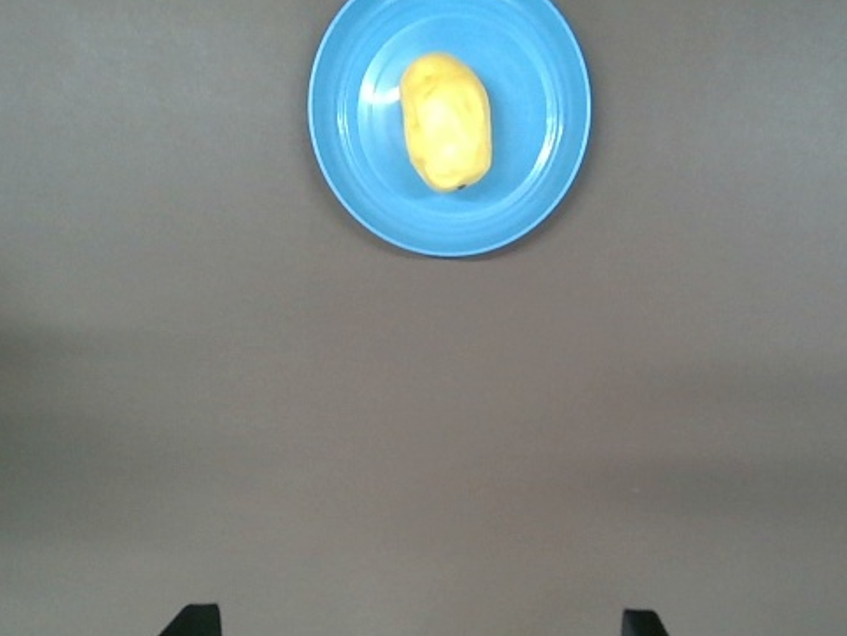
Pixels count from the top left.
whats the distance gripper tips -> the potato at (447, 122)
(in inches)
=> Around 14.5 inches to the potato at (447, 122).
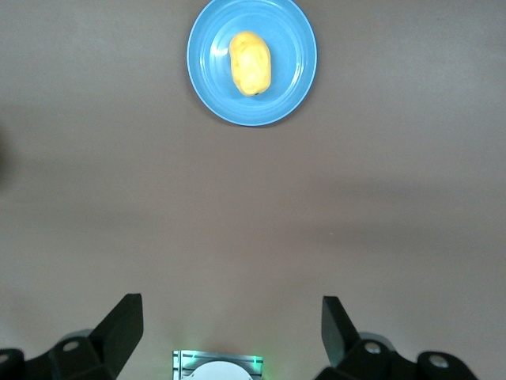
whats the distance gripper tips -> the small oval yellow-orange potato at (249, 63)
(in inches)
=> Around 14.5 inches to the small oval yellow-orange potato at (249, 63).
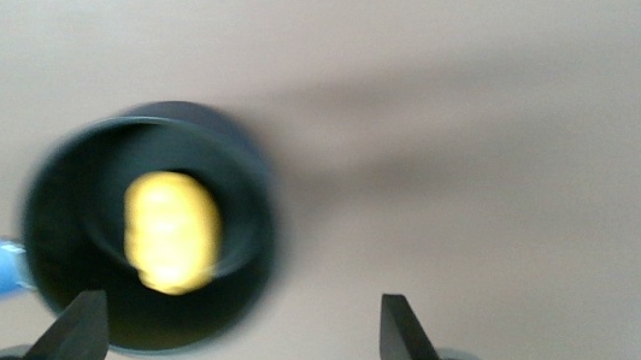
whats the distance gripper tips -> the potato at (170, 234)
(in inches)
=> Around 7.1 inches to the potato at (170, 234).
